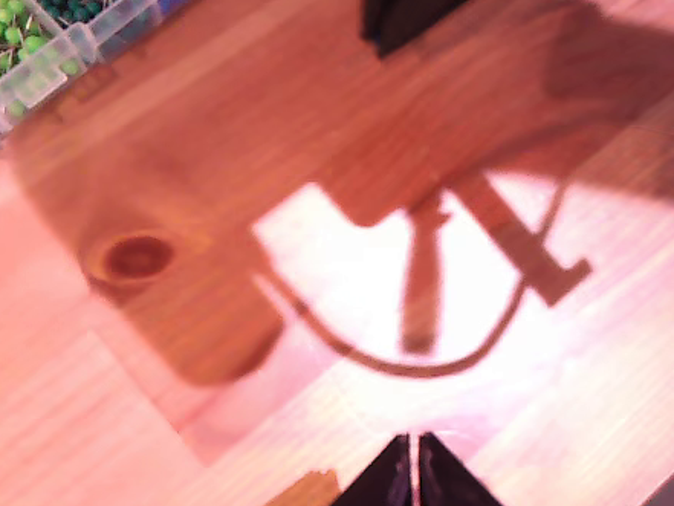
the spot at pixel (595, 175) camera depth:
20.5 centimeters
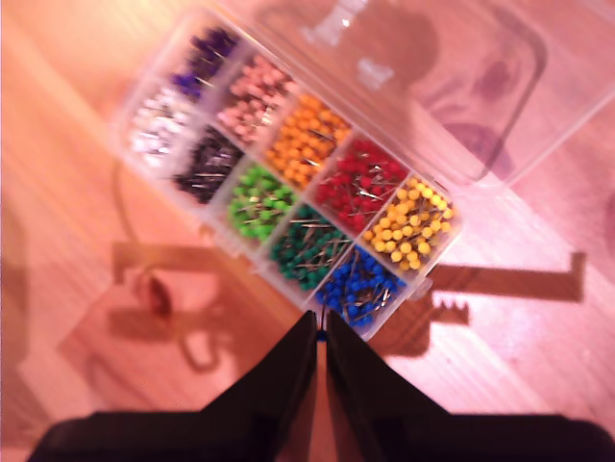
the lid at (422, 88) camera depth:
16.1 centimeters
